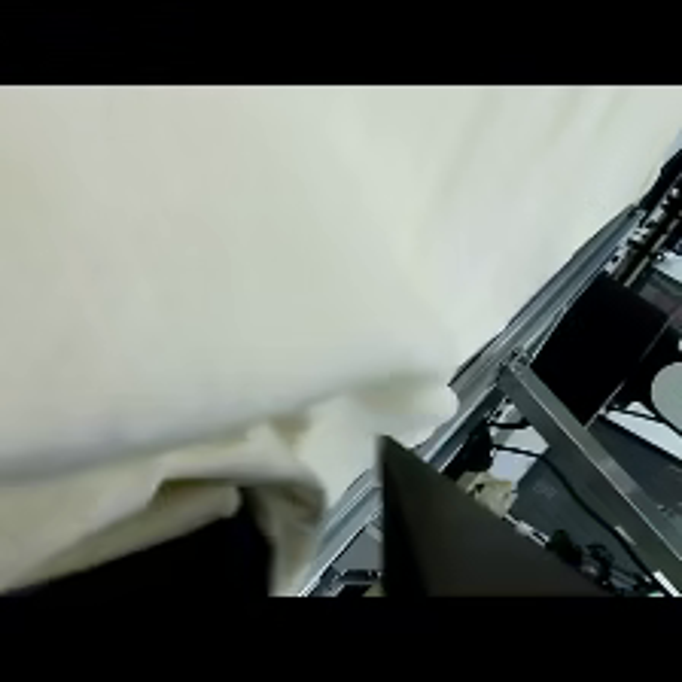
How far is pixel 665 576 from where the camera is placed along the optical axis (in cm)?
43.9

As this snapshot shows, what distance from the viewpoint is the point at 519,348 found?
0.53m

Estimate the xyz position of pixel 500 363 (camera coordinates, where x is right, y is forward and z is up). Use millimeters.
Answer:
(128, 511, -8)

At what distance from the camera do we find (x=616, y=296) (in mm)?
640

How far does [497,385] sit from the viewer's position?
51.3cm

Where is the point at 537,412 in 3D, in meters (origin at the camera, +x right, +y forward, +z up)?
(0.147, 0.490, -0.040)

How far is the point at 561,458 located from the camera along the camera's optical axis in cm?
47.6

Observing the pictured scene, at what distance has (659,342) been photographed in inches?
24.38

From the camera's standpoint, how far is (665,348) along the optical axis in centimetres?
61.6

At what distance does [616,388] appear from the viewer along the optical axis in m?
0.62

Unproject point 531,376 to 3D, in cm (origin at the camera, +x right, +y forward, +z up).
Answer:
(15.1, 51.7, -1.6)

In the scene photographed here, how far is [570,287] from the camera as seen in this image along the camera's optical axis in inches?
23.55
